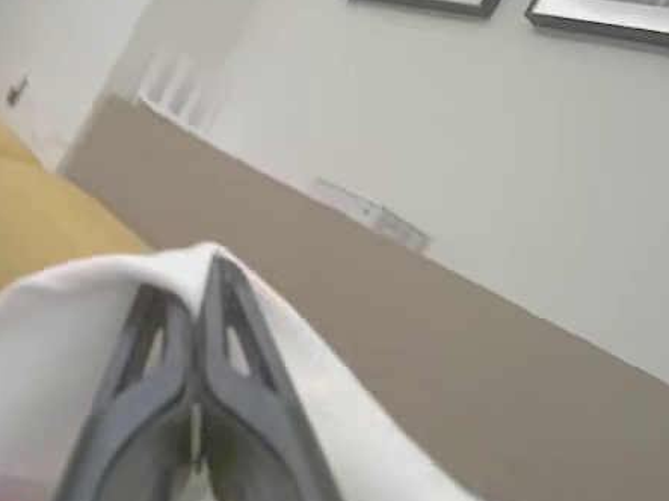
I need to know: is point (106, 110) nearer the camera than point (647, 82) is? (yes/no) Answer: no
What's the camera's distance to point (624, 205)? Answer in a sentence. Answer: Its depth is about 117.9cm.
Report the depth value at point (9, 252). Tell me briefly. Answer: Somewhere near 110.9cm.
How far away does point (277, 414) sit from the point where this was shot? Tell me briefly. Answer: Somewhere near 7.9cm.
